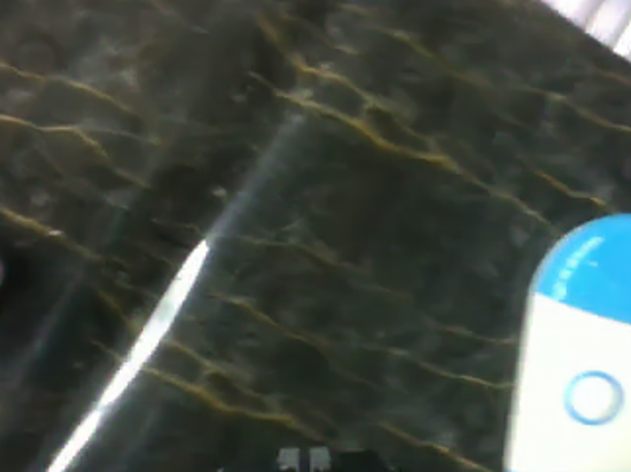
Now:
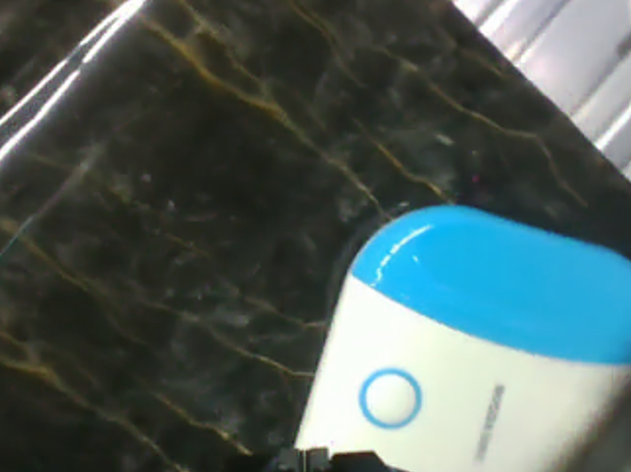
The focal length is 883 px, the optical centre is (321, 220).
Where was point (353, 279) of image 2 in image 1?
[538, 295]
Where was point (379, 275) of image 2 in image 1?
[563, 289]
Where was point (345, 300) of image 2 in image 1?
[533, 315]
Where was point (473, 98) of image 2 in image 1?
[620, 114]
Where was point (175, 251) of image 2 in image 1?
[378, 299]
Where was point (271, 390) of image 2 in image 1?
[478, 404]
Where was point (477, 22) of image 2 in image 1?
[611, 43]
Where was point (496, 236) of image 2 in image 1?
out of view
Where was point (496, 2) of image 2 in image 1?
[626, 24]
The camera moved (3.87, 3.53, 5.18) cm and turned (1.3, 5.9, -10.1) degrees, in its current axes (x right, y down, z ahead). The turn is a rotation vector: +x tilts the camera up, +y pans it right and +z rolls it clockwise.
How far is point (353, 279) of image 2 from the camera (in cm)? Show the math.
In image 1: (538, 295)
Lens distortion: small
With the camera's turn undone = (538, 295) rotated by (-1.3, -5.9, 10.1) degrees = (427, 342)
Disparity in x = 427 − 353 = 74 px
Pixels from centre = 427 − 321 = 106 px
Depth = (focal length × move right − pixels from centre × move ahead) ÷ disparity = (883 × 3.87 − 106 × 5.18) ÷ 74 = (3417.21 − 549.08) ÷ 74 = 2868.13 ÷ 74 = 38.8 cm
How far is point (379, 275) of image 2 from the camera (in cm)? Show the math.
In image 1: (563, 289)
Lens distortion: small
With the camera's turn undone = (563, 289) rotated by (-1.3, -5.9, 10.1) degrees = (451, 340)
Disparity in x = 451 − 379 = 72 px
Pixels from centre = 451 − 321 = 130 px
Depth = (focal length × move right − pixels from centre × move ahead) ÷ disparity = (883 × 3.87 − 130 × 5.18) ÷ 72 = (3417.21 − 673.4) ÷ 72 = 2743.81 ÷ 72 = 38.1 cm
